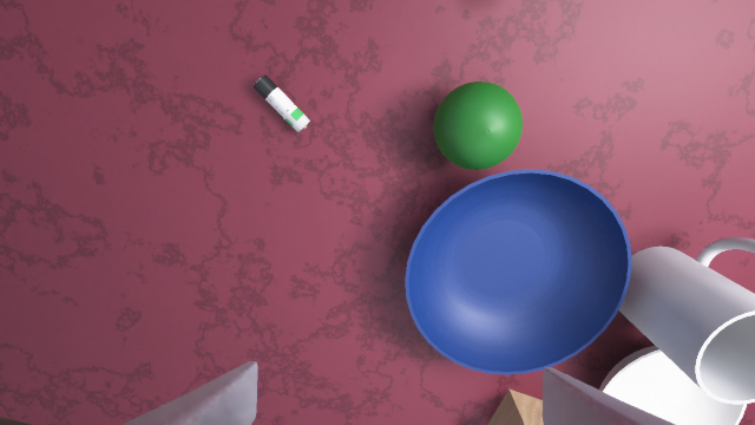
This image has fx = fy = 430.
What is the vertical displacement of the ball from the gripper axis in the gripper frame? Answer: A correction of 12.0 centimetres up.
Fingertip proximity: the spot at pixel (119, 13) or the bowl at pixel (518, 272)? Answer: Nearer: the bowl at pixel (518, 272)
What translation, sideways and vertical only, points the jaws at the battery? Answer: Adjust 8.5 centimetres to the left and 14.8 centimetres up.
